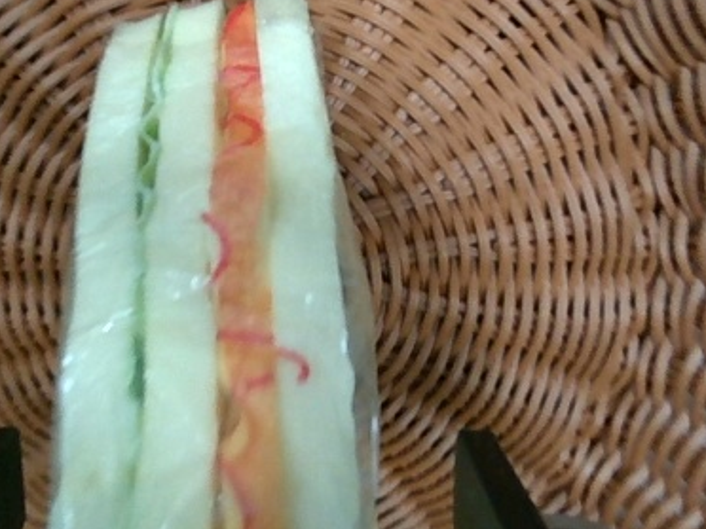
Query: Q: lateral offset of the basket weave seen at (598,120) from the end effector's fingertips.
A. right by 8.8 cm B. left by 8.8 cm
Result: A. right by 8.8 cm
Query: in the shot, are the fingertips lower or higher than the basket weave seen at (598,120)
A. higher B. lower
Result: B. lower
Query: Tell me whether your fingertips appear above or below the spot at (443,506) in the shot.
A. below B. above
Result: B. above
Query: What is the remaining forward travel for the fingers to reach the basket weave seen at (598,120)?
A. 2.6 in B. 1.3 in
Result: B. 1.3 in
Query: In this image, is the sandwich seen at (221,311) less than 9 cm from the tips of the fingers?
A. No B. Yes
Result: B. Yes
